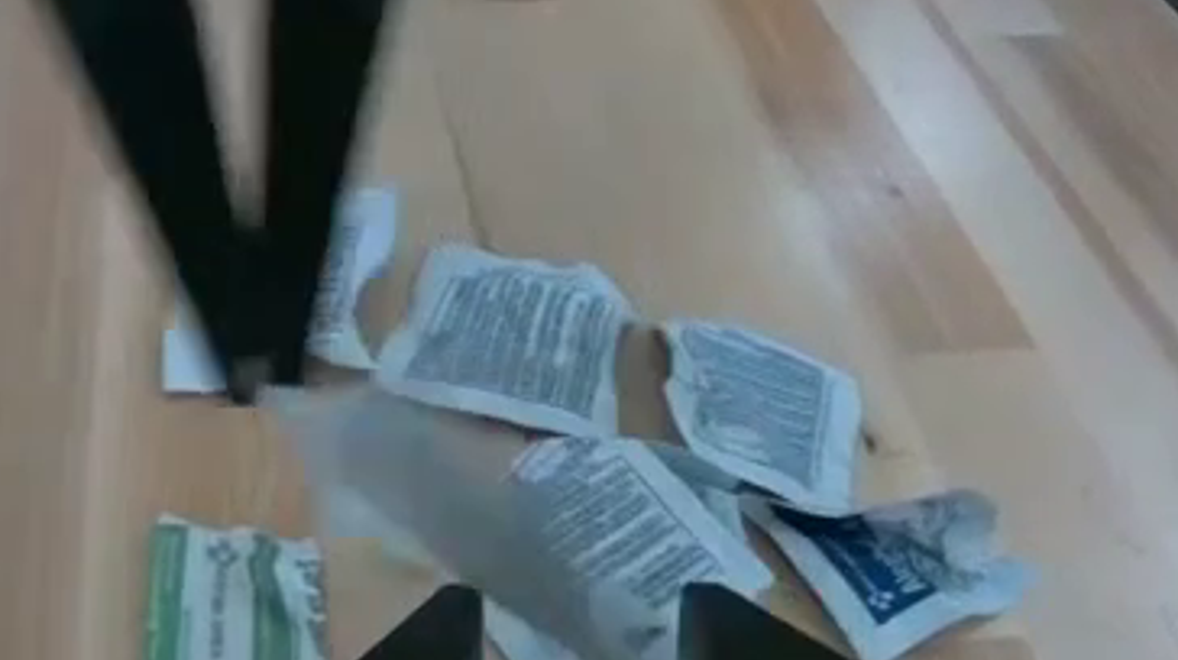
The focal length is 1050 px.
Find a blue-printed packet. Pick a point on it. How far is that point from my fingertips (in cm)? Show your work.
Where the fingertips would meet: pixel (589, 639), depth ≈ 11.0 cm
Blue-printed packet: pixel (907, 574), depth ≈ 20.3 cm
Ahead = object depth - fingertip depth = 20.3 - 11.0 = 9.3 cm
Right of the fingertips ≈ 7.0 cm
Down from the fingertips ≈ 0.4 cm
Straight-line distance = √(ahead² + right² + down²) = √(9.3² + 7.0² + 0.4²) = 11.6 cm
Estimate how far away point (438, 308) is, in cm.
23.0
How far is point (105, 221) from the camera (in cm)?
24.6
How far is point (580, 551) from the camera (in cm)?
19.6
